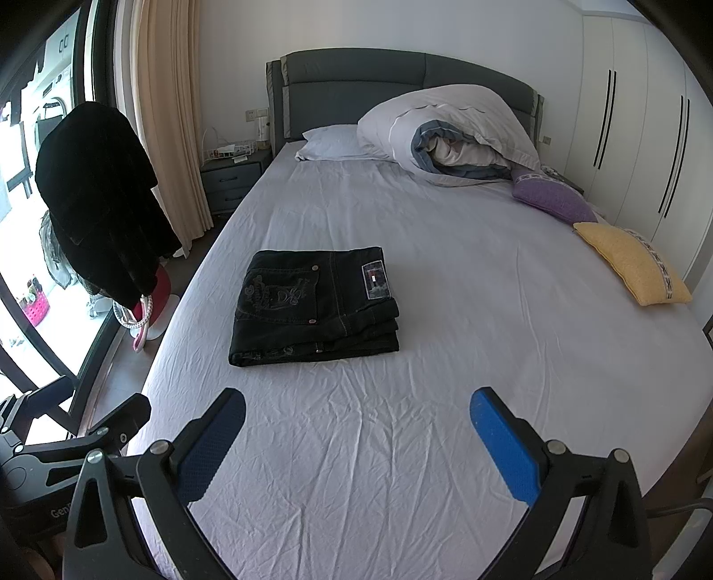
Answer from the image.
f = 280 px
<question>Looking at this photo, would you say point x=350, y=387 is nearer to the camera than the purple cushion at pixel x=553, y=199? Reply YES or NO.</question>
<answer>YES.</answer>
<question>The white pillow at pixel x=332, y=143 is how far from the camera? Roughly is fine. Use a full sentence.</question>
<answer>Along the camera's viewing axis, the white pillow at pixel x=332, y=143 is 131 cm out.</answer>
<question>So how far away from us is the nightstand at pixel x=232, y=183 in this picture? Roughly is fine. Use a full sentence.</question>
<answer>The depth of the nightstand at pixel x=232, y=183 is 166 cm.</answer>
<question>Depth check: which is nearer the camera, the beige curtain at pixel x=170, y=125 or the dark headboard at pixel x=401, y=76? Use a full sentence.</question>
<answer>Checking the beige curtain at pixel x=170, y=125 against the dark headboard at pixel x=401, y=76, the one with less depth is the beige curtain.</answer>
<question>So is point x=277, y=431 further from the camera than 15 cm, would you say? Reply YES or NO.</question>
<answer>YES.</answer>
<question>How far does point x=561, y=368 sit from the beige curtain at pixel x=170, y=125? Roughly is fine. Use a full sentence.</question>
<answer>Measured point to point, the beige curtain at pixel x=170, y=125 and point x=561, y=368 are 205 cm apart.</answer>
